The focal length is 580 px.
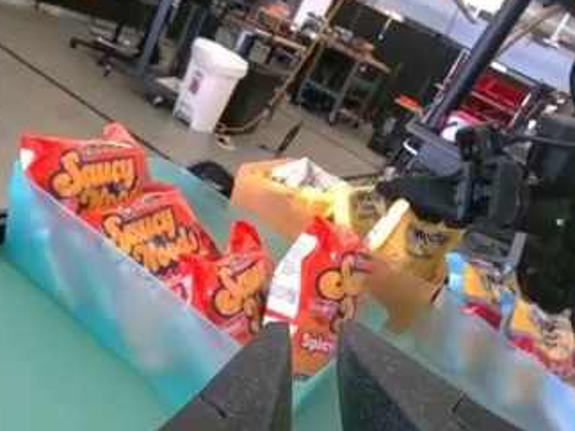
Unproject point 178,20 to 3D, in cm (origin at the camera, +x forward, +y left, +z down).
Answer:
(451.6, 84.9, -150.7)

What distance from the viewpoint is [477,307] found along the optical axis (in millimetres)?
593

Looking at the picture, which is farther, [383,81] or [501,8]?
[383,81]

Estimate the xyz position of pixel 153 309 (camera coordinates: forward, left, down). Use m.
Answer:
(0.347, 0.082, 0.057)

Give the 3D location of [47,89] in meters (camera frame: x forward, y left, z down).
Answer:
(3.563, 1.501, -0.780)

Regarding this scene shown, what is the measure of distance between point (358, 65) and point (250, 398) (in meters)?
5.113

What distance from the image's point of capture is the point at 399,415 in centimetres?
7.0

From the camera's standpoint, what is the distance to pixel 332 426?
0.401 metres

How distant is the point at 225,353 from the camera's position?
1.075ft

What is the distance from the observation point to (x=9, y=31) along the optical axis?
426.5cm

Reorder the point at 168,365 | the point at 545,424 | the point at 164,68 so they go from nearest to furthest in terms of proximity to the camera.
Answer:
the point at 168,365 → the point at 545,424 → the point at 164,68

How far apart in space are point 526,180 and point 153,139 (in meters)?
3.065

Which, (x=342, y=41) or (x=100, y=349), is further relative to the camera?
(x=342, y=41)

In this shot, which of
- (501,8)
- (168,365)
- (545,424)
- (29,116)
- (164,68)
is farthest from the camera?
(164,68)

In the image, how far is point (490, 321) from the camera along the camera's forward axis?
597 mm

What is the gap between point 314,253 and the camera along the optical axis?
366mm

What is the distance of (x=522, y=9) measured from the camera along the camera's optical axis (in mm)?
1156

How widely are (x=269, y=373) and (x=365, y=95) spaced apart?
524.4 centimetres

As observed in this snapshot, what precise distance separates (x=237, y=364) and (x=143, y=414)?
274mm

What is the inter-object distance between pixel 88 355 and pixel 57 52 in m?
4.507

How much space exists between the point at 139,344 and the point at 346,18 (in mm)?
4933

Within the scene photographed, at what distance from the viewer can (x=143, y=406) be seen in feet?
1.102

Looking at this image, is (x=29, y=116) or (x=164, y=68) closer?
(x=29, y=116)
